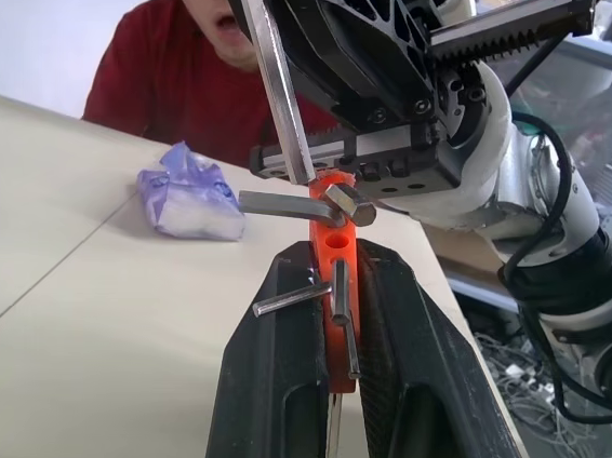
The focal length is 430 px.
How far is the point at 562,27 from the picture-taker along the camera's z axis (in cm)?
11.6

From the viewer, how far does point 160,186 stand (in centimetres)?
41.3

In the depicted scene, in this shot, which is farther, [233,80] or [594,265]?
[233,80]

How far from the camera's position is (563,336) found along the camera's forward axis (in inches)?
10.84

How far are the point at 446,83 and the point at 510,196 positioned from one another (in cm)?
10.2

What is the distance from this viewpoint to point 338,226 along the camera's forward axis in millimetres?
82

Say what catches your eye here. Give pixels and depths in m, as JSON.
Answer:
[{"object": "holder", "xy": [333, 273], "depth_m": 0.075}]

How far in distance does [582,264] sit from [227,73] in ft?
1.957

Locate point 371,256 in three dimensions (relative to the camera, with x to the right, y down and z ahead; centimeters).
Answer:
(1.2, 0.5, 8.2)

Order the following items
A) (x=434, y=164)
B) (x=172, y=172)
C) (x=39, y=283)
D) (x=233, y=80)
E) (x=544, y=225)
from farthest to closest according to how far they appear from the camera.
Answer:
1. (x=233, y=80)
2. (x=172, y=172)
3. (x=39, y=283)
4. (x=544, y=225)
5. (x=434, y=164)

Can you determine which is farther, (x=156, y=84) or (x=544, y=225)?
(x=156, y=84)

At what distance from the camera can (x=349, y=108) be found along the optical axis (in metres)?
0.128

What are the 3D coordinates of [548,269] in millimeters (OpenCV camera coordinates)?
(145, 24, 257)

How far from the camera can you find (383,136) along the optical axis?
0.423 feet

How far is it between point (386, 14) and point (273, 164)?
2.40 inches

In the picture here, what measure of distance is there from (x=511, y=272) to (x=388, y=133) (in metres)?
0.184

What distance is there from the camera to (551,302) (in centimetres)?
26.6

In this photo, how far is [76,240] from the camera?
37.4 centimetres
